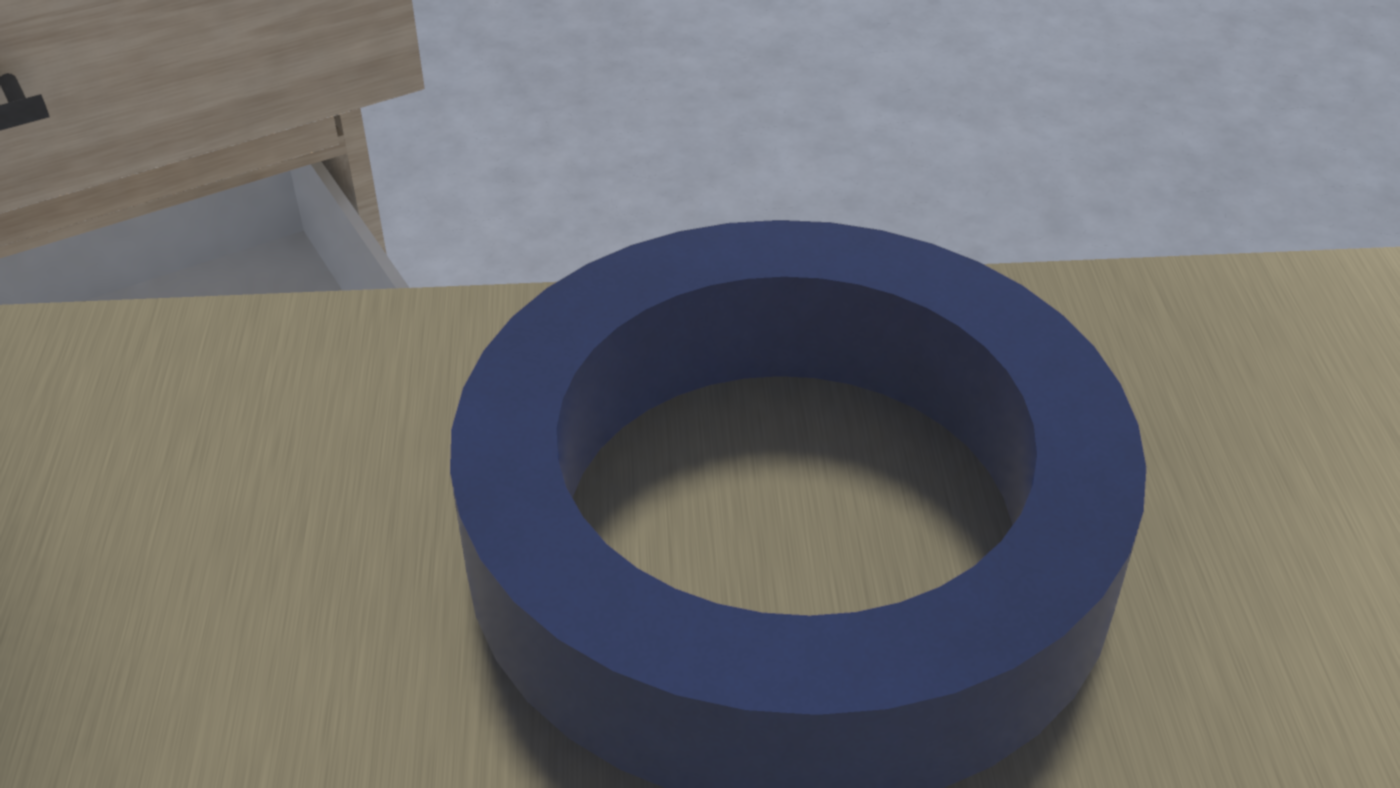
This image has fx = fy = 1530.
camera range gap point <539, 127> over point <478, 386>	1666mm.
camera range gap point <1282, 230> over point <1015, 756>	1533mm.
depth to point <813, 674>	208mm.
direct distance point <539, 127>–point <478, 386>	1707mm.
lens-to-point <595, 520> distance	261mm.
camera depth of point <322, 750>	227mm.
